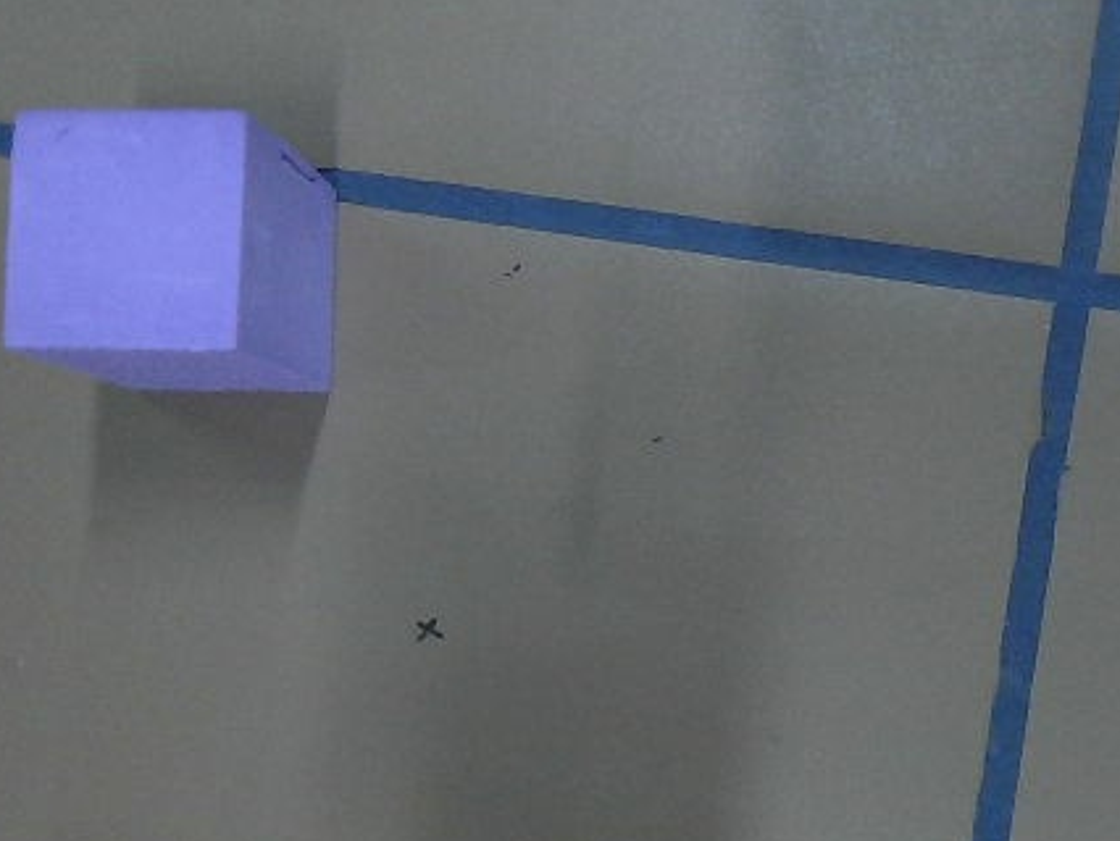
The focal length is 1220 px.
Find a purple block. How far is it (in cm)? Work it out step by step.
Position in the image: (169, 232)
Endpoints: (168, 387), (173, 111)
Span in pixels = √((173 - 168)² + (387 - 111)²) = 276 px
Real span ≈ 7.3 cm
Depth = focal length · real span / span in pixels = 1220 · 7.3 / 276 = 32.3 cm
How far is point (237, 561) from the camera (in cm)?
34.9
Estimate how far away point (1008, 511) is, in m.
0.34
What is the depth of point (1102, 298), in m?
0.34
